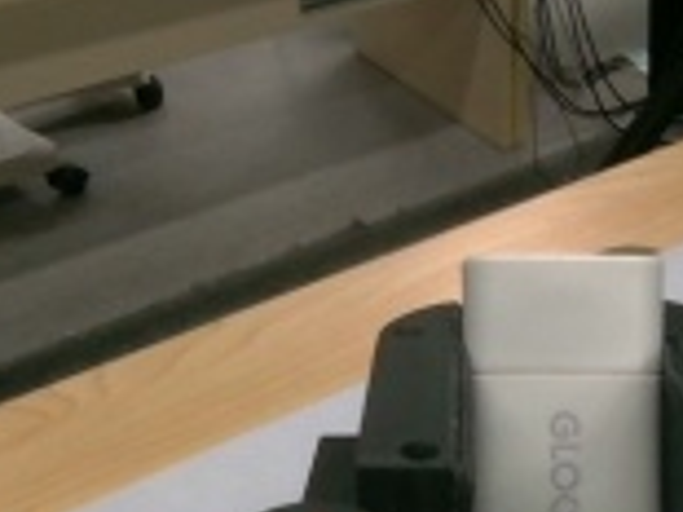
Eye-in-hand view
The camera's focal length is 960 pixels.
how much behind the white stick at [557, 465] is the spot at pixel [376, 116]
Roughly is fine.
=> 1836 millimetres
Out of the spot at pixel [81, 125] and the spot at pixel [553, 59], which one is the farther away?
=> the spot at pixel [81, 125]
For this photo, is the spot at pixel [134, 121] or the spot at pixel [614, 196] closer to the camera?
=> the spot at pixel [614, 196]
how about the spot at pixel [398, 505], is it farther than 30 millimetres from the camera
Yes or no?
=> yes
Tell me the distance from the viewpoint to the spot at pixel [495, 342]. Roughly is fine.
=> 92 millimetres
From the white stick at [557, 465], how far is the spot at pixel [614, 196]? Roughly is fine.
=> 436 millimetres
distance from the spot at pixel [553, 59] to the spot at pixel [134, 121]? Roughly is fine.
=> 843 millimetres
